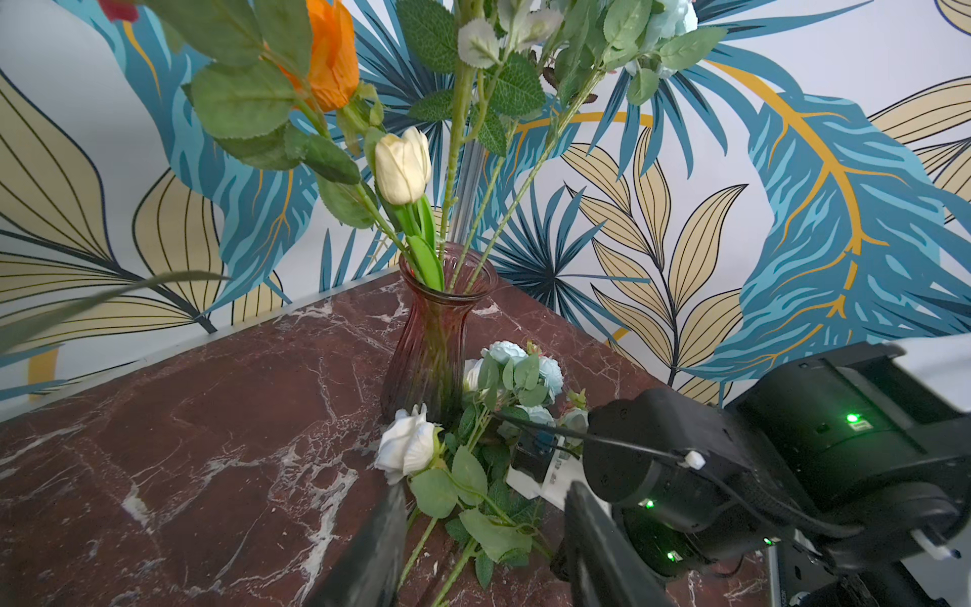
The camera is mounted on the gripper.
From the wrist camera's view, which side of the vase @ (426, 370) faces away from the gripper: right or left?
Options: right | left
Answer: left
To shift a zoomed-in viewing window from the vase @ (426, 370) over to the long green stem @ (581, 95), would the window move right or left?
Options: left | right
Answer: right
